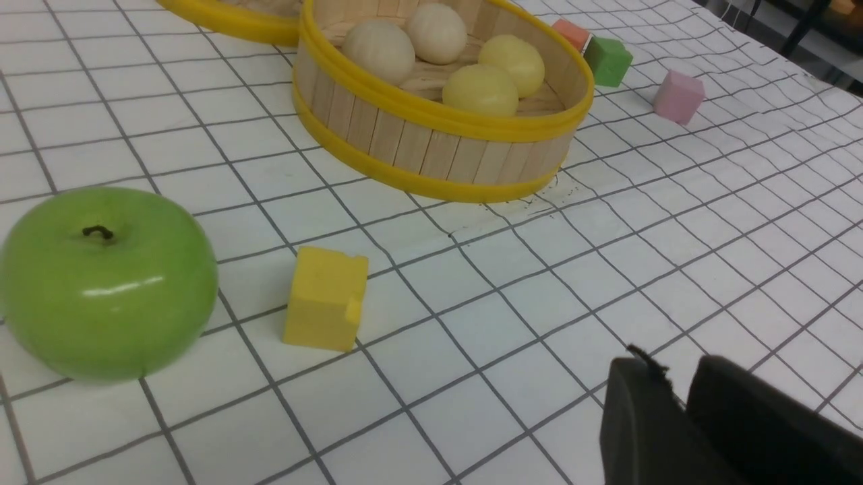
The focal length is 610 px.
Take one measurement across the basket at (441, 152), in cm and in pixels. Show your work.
Real size ≈ 20.6 cm
Opposite edges: (294, 101), (591, 101)
Size in the image = 591 - 294 = 297 px
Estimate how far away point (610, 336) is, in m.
0.35
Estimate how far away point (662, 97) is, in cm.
59.5
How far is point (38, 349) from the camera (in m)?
0.22
